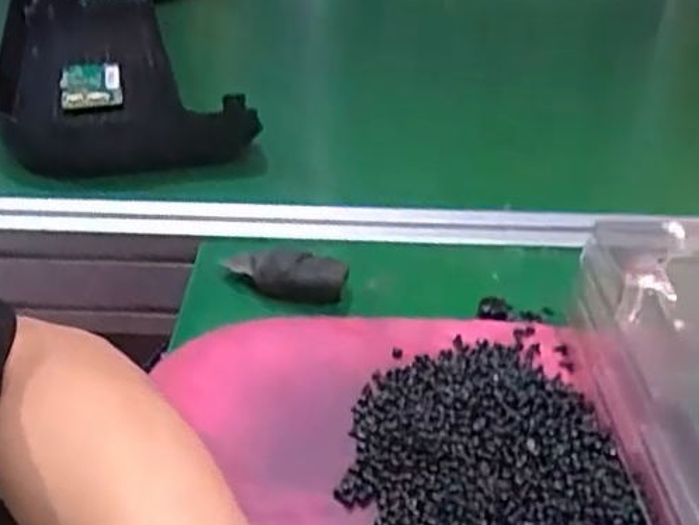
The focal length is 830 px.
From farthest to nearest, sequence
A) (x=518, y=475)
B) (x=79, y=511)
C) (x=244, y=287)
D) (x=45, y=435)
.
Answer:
(x=244, y=287)
(x=518, y=475)
(x=45, y=435)
(x=79, y=511)

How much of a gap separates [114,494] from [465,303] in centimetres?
24.1

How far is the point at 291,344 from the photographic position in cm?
41.2

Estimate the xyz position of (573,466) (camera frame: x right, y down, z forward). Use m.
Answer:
(0.090, 0.082, 0.341)

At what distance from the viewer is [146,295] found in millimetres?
540

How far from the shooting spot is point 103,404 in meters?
0.30

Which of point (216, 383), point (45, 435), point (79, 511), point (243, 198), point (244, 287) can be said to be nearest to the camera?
point (79, 511)

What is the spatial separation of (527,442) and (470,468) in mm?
29

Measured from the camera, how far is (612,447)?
13.55 inches

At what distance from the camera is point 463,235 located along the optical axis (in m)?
0.52

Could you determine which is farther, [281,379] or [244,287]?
[244,287]

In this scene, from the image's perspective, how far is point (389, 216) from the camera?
1.755 ft

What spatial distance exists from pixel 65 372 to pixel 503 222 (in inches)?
12.02

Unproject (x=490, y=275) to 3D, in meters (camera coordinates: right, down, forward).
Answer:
(0.082, 0.008, 0.492)

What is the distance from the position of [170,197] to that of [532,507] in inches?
13.18

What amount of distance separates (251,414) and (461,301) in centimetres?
13.9

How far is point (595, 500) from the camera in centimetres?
32.8

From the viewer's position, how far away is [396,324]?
0.42 metres

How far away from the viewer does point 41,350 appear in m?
0.33

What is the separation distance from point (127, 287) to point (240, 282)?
115mm

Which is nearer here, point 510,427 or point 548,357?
point 510,427

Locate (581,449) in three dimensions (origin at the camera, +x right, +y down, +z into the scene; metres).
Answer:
(0.094, 0.076, 0.347)

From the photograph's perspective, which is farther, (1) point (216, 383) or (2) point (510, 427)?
(1) point (216, 383)
